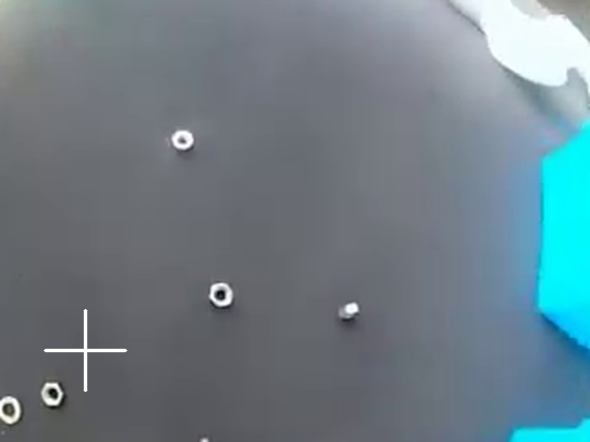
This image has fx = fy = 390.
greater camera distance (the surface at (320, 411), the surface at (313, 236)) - the surface at (313, 236)
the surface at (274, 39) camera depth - 18.7 cm
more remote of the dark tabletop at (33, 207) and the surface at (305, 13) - the surface at (305, 13)
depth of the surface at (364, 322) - 14.9 cm
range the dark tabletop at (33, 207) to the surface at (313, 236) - 11.1 cm
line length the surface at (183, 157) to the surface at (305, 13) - 12.1 cm
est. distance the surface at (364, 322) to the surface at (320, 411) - 3.9 cm
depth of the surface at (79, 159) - 13.6 cm
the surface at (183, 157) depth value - 14.9 cm
